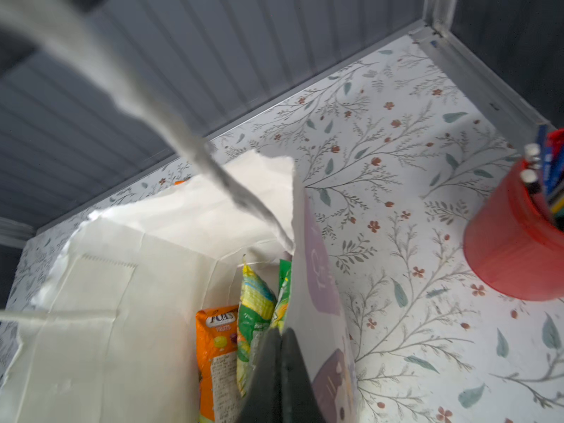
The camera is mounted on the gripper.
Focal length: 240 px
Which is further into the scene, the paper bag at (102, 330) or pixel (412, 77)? pixel (412, 77)
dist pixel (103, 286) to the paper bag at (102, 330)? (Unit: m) 0.032 meters
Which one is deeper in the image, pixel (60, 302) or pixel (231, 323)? pixel (231, 323)
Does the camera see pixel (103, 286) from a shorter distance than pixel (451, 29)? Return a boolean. true
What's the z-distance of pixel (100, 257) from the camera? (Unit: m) 0.192 meters
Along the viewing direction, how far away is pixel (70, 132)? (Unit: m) 0.507 meters
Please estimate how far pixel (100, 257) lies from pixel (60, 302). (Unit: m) 0.036 meters
